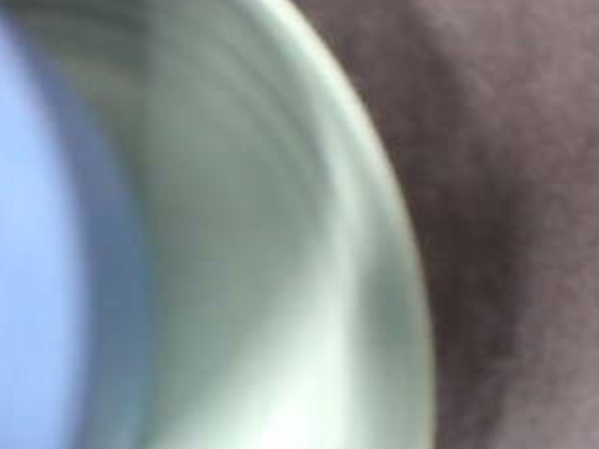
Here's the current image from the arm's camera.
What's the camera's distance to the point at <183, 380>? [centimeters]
17.9

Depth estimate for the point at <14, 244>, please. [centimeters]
19.1

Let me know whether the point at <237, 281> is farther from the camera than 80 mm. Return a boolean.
True

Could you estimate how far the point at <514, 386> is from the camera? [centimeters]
15.6

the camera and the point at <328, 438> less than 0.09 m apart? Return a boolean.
False

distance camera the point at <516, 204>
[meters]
0.160

